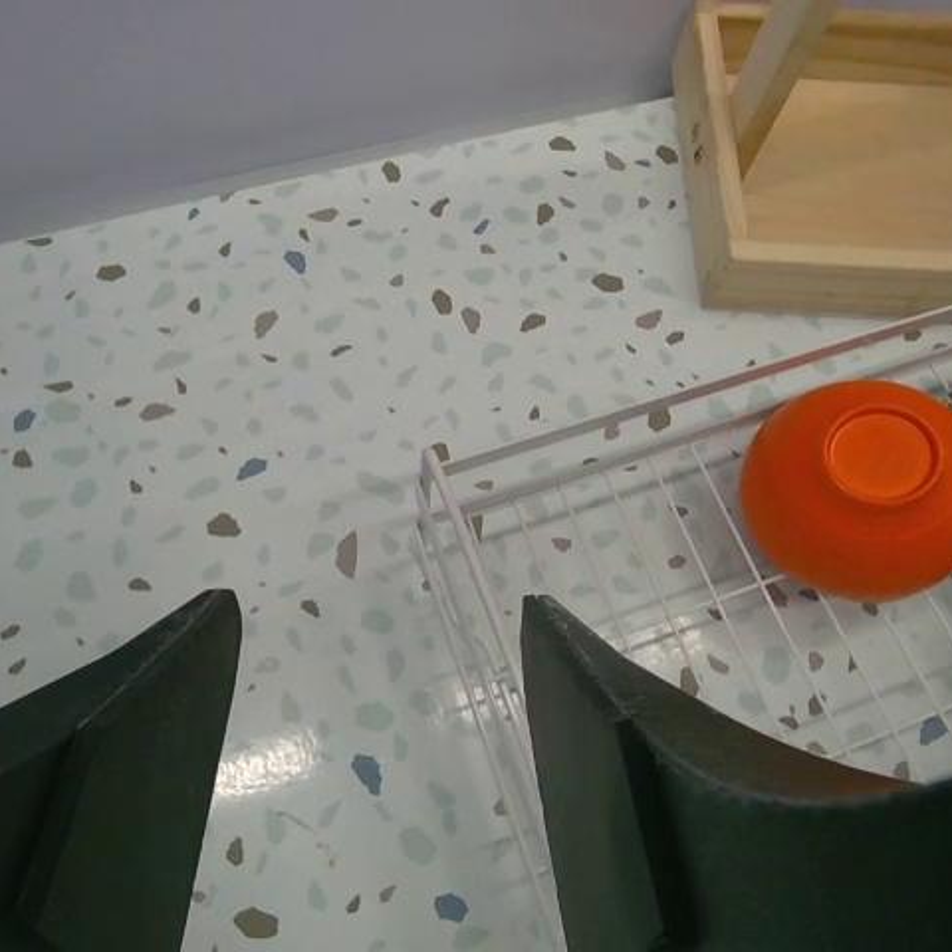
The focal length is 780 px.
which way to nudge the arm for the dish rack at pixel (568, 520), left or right right
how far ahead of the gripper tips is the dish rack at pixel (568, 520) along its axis 20.1 centimetres
